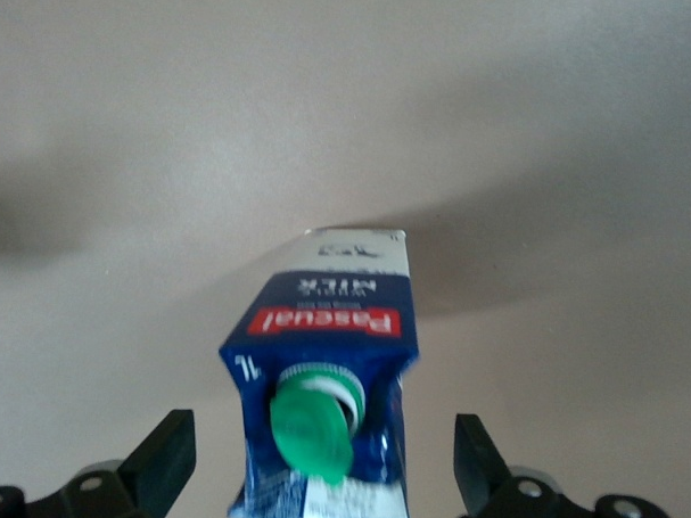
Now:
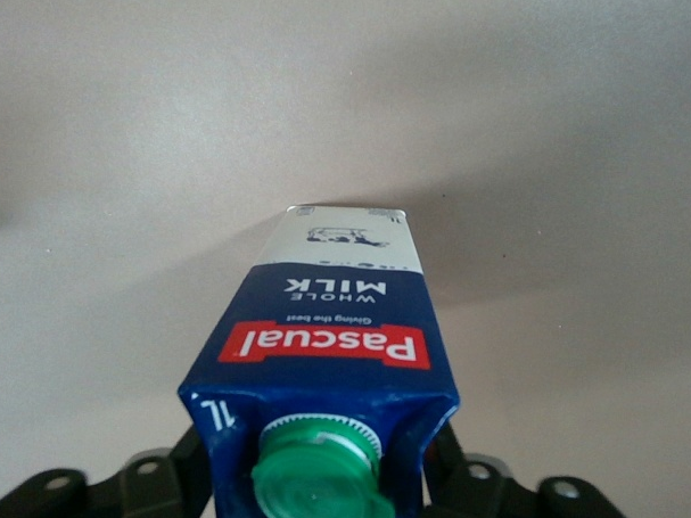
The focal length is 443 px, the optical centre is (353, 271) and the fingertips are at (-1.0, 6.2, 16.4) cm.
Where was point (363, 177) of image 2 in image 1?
[368, 202]
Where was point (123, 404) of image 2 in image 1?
[165, 408]
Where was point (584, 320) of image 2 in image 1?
[574, 325]
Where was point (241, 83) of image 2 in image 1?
[265, 129]
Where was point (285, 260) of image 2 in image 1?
[298, 268]
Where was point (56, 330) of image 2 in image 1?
[111, 341]
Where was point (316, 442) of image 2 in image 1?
[315, 381]
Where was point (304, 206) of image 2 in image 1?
[318, 229]
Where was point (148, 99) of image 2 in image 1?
[190, 145]
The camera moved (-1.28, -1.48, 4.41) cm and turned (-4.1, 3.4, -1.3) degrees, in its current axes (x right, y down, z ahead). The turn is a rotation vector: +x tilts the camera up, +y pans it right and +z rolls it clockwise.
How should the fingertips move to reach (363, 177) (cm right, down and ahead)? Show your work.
Match in image 1: (368, 202)
Lens distortion: small
Corrected for the turn = (368, 202) rotated by (4.1, -3.4, 1.3) degrees = (344, 169)
Shift in x = 344 − 363 = -19 px
Pixels from centre = 344 − 353 = -9 px
Depth = (focal length × move right − pixels from centre × move ahead) ÷ shift = (443 × (-1.28) − (-9) × 4.41) ÷ (-19) = (-567.04 − (-39.69)) ÷ (-19) = -527.35 ÷ (-19) = 27.8 cm
Right of the camera = (x − centre x) × depth ÷ focal length = (363 − 353) × 27.8 ÷ 443 = 0.6 cm
Down from the camera = (y − centre y) × depth ÷ focal length = (177 − 271) × 27.8 ÷ 443 = -5.9 cm
From the fingertips = (right, down, depth) − fingertips = (0.6, -5.9, 27.8) − (-1.0, 6.2, 16.4) = (1.6, -12.1, 11.4) cm
Between the fingers? no
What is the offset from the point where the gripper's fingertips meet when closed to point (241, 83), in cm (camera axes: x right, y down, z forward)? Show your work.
Match in image 1: (265, 129)
Lens distortion: small
Corrected for the turn = (265, 129) rotated by (4.1, -3.4, 1.3) degrees = (238, 89)
Shift in y = 89 − 83 = 6 px, too small to triangulate
Depth ≈ 25.3 cm
Right of the camera = (x − centre x) × depth ÷ focal length = (241 − 353) × 25.3 ÷ 443 = -6.4 cm
Down from the camera = (y − centre y) × depth ÷ focal length = (83 − 271) × 25.3 ÷ 443 = -10.7 cm
From the fingertips = (right, down, depth) − fingertips = (-6.4, -10.7, 25.3) − (-1.0, 6.2, 16.4) = (-5.4, -16.9, 8.9) cm
Between the fingers? no
